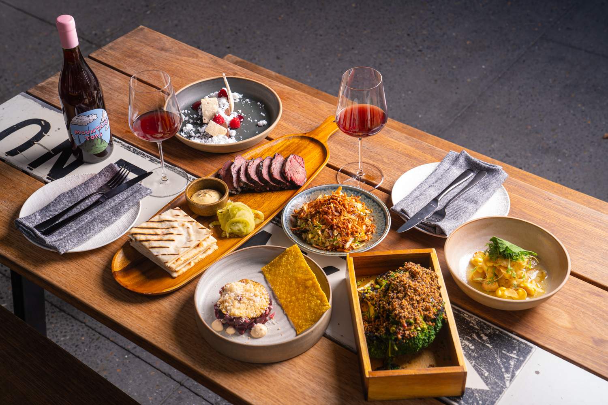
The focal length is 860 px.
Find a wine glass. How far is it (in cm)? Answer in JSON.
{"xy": [157, 126], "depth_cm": 135.9}
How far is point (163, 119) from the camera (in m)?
1.348
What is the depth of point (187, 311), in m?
1.242
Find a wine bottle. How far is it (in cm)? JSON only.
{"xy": [81, 99], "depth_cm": 141.4}
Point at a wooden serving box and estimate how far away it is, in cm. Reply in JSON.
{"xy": [419, 365], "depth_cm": 117.0}
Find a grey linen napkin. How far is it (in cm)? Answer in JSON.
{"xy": [87, 219], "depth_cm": 134.1}
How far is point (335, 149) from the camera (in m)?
1.516
